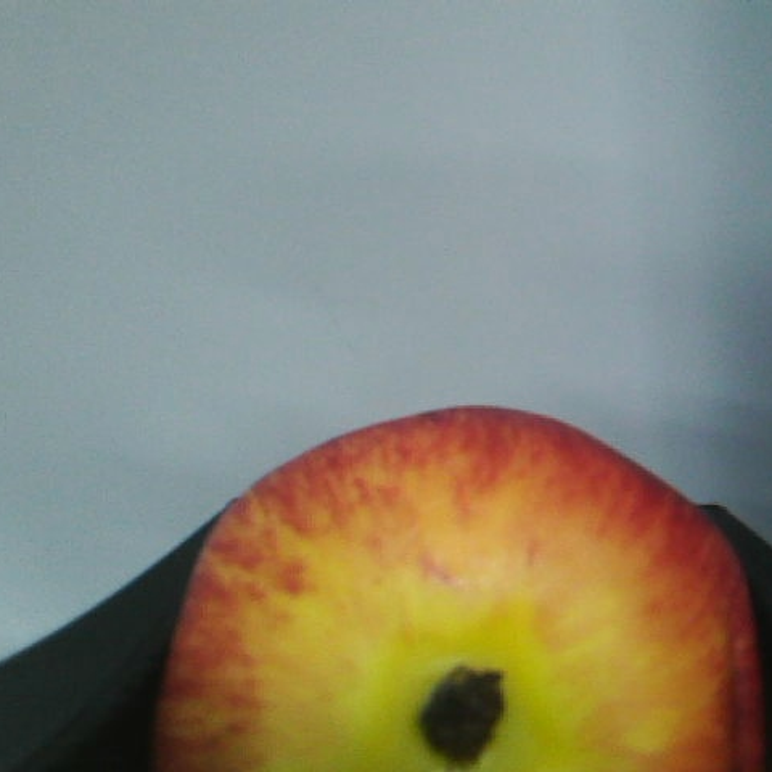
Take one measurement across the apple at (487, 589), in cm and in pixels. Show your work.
Physical size ≈ 6.0 cm
Endpoints: (188, 589), (747, 589)
Size in the image = 747 − 188 = 559 px
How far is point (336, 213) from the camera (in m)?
0.173
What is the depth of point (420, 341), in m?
0.181
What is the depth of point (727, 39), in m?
0.150
